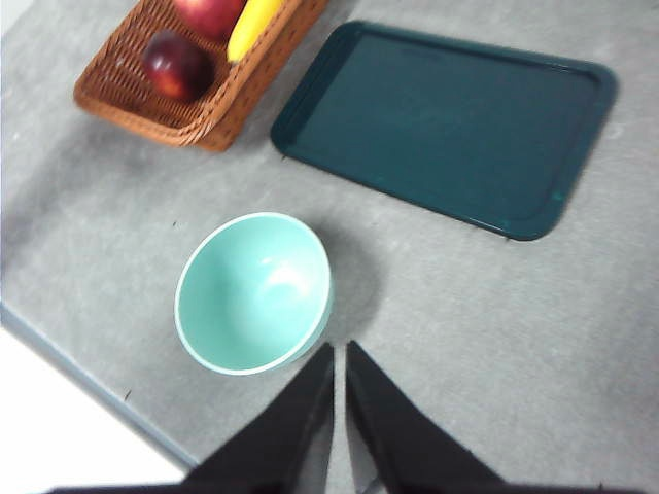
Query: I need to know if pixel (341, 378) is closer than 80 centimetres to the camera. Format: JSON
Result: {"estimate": true}
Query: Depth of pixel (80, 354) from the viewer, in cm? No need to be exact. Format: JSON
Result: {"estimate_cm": 42}
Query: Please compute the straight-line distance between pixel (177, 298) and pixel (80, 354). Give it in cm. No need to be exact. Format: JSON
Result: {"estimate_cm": 16}
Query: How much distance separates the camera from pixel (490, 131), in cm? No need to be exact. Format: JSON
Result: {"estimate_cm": 38}
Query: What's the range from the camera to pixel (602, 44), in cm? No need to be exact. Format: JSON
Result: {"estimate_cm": 39}
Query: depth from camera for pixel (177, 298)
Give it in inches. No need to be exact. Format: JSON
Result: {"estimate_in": 13}
